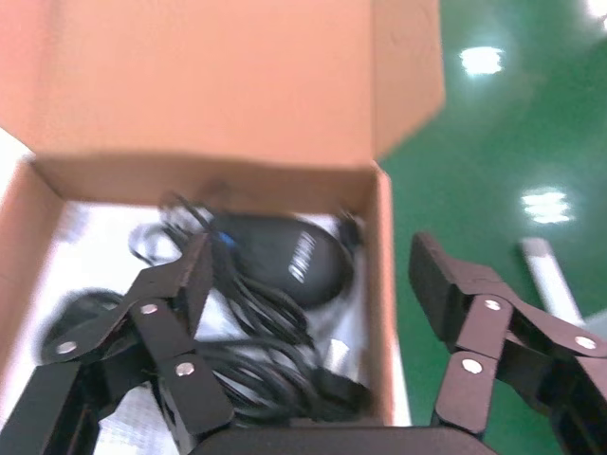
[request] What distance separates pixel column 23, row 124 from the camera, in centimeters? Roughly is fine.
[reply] 26
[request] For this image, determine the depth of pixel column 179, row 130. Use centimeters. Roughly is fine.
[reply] 27
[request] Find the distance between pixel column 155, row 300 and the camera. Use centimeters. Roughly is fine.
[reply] 11
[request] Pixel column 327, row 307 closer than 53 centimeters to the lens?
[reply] Yes.
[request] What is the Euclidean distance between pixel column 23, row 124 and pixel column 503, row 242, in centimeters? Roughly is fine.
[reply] 100
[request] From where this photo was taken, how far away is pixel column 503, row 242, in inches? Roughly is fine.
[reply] 40
